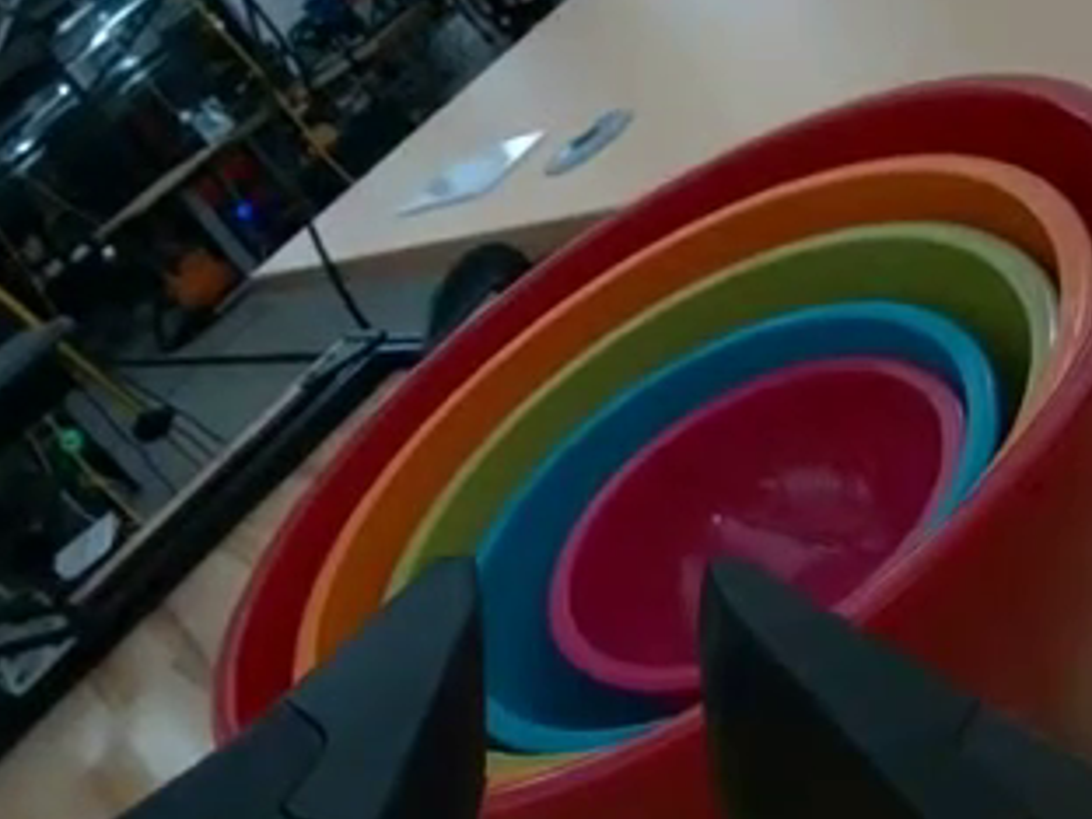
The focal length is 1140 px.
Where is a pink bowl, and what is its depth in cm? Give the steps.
Location: (799, 474)
Opposite edges: (558, 635), (955, 392)
Size in pixels = √((955 − 558)² + (635 − 392)²) = 465 px
True size ≈ 11.7 cm
Distance from the camera = focal length × true size / size in pixels = 1140 × 11.7 / 465 = 28.7 cm
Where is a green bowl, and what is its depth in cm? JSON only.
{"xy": [946, 267], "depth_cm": 28.6}
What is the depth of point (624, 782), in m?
0.184
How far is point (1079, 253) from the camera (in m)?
0.235
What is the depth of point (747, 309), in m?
0.346
